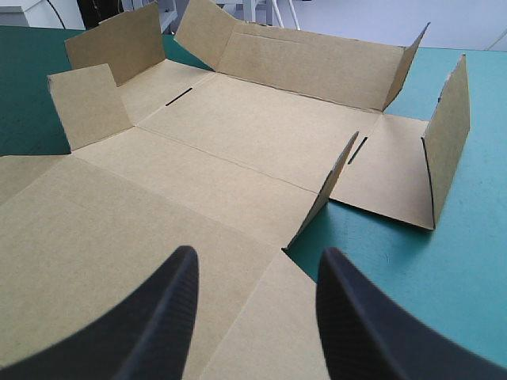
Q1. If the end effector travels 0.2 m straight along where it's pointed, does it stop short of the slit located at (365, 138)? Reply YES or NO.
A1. YES

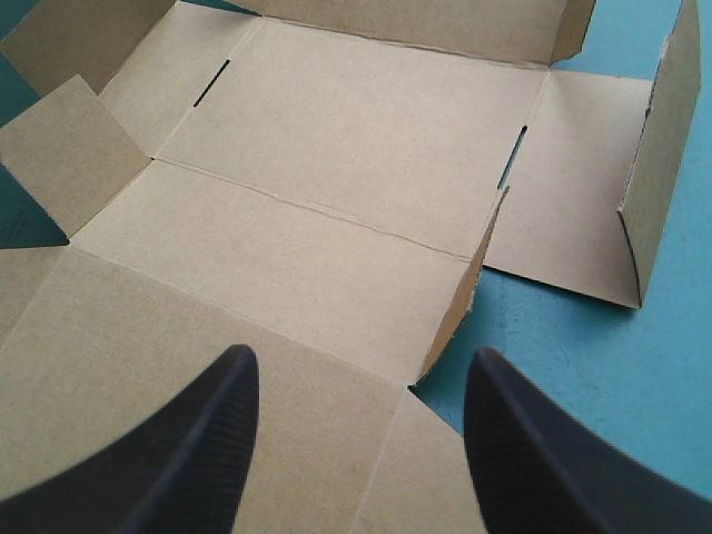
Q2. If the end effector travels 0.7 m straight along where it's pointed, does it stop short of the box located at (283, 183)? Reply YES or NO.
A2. NO

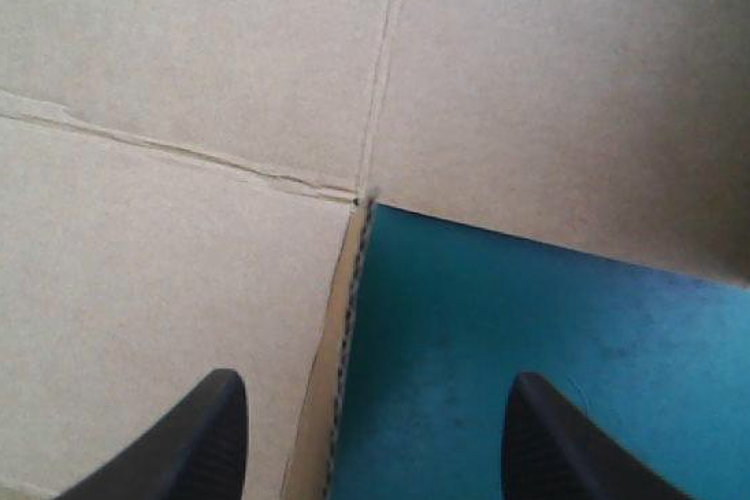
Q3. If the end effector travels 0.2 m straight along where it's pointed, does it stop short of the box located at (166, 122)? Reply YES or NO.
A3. NO

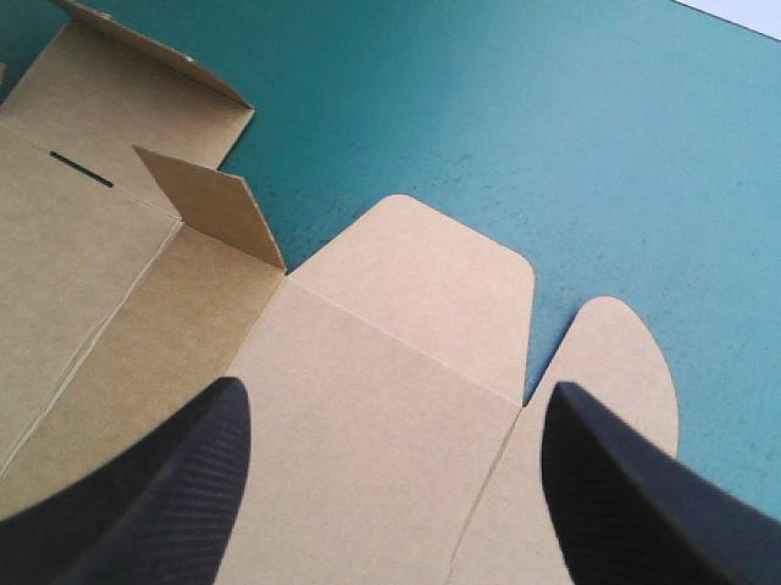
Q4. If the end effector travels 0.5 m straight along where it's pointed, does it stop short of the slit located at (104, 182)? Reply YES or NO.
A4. NO

